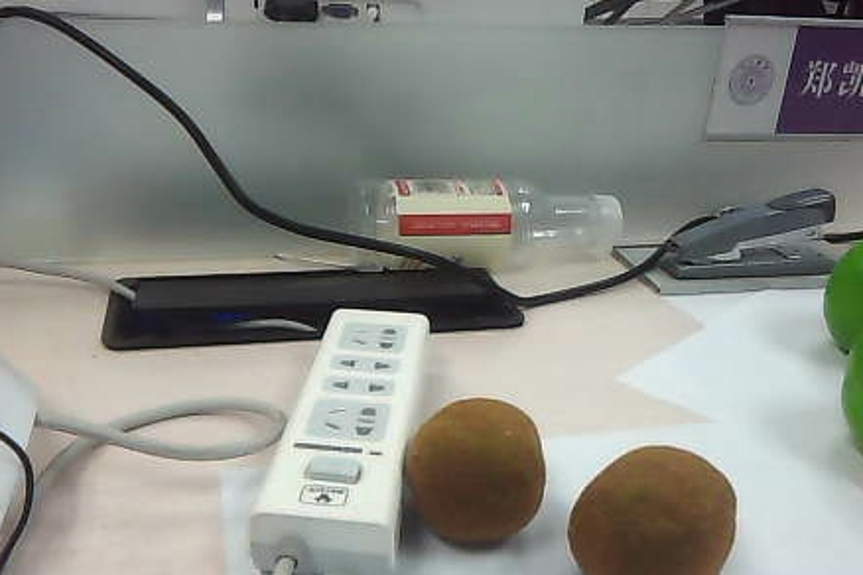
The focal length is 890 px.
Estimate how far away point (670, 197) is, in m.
0.72
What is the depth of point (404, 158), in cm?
66.7
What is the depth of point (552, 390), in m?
0.51
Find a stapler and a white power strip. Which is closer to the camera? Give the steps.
Stapler: at (753, 239), depth ≈ 65.4 cm
White power strip: at (328, 509), depth ≈ 34.2 cm
Comparison: 34.2 < 65.4
Answer: white power strip
